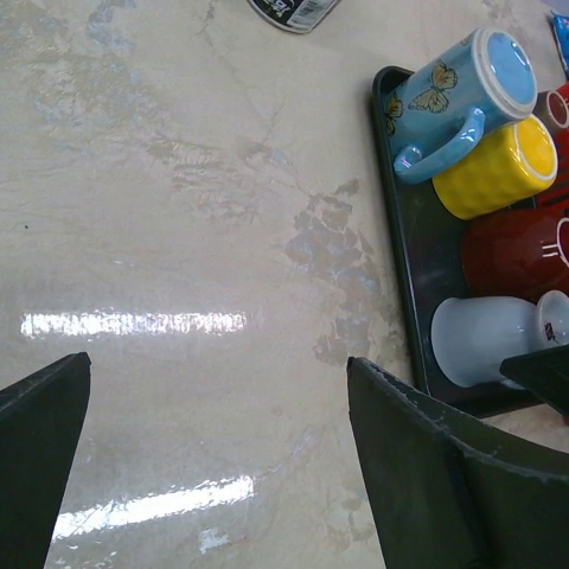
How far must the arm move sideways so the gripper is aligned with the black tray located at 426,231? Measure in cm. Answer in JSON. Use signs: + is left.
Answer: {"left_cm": -19}
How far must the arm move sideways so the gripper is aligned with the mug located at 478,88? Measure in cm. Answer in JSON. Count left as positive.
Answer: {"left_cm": -20}
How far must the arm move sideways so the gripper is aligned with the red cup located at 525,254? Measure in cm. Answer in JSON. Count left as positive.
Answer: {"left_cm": -28}
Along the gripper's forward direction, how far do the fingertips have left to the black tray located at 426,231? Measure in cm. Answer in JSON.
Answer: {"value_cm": 27}
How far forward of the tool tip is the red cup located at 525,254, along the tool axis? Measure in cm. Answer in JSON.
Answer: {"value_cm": 23}
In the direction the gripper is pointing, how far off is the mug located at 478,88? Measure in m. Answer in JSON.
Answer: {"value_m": 0.28}
